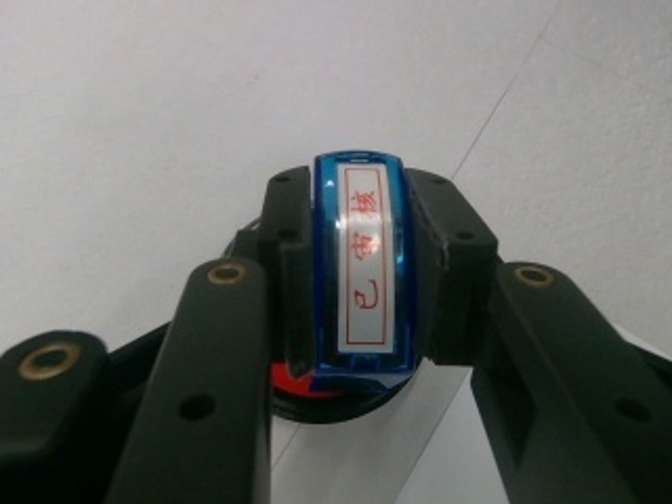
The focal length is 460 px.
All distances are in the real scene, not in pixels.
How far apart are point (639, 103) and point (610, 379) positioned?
16.5 cm

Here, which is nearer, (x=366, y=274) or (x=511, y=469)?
(x=511, y=469)

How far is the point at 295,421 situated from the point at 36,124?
0.148 meters

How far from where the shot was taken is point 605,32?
0.628ft

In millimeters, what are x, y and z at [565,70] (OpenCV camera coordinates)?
(92, -73, 185)

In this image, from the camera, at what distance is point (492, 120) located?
0.176 meters

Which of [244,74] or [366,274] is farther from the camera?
[244,74]

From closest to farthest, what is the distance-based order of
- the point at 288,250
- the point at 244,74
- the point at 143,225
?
1. the point at 288,250
2. the point at 143,225
3. the point at 244,74

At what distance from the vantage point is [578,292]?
0.076 metres

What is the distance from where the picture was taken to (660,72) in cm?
18.5

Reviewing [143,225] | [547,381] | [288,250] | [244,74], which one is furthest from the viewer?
[244,74]

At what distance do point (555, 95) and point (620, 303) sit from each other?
0.275 feet

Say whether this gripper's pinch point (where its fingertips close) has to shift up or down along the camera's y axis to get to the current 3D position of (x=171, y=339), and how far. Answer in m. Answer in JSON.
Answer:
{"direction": "down", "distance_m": 0.017}

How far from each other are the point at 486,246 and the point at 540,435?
3.3cm

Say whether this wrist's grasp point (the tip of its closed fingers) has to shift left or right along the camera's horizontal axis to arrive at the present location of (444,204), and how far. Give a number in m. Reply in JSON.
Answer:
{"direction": "right", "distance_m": 0.021}

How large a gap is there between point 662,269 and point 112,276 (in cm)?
18.9

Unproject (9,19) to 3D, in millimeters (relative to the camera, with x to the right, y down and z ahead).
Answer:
(-138, -98, 187)

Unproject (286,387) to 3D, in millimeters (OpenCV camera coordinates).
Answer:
(-14, 39, 130)

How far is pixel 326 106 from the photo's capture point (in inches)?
6.96

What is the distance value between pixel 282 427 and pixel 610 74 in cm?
18.4

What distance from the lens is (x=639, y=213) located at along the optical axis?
16.5cm

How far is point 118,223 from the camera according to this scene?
16.0cm

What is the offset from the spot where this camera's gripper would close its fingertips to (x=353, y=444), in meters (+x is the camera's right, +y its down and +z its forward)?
(0.003, 0.063, 0.030)

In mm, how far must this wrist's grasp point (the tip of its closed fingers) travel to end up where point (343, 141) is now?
74

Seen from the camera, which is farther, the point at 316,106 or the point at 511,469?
the point at 316,106

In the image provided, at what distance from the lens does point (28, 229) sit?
0.158m

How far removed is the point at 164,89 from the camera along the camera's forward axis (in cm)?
17.8
